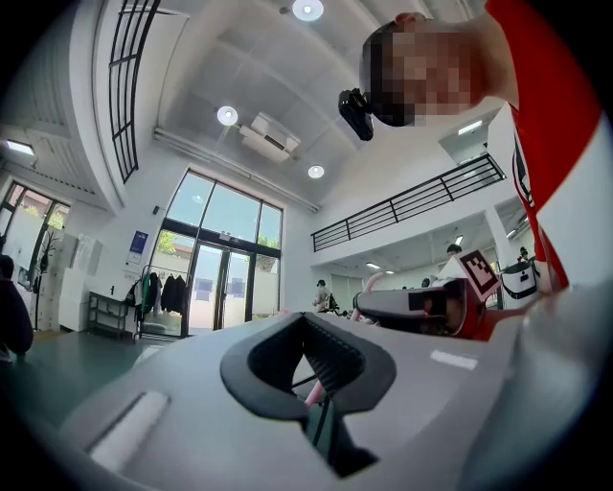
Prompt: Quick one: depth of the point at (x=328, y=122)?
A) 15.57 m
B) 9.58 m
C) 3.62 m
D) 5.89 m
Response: C)

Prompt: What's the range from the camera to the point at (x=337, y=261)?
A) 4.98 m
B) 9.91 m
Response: A)

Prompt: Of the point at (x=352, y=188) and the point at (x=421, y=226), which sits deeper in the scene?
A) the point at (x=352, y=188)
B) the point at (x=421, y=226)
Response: A)

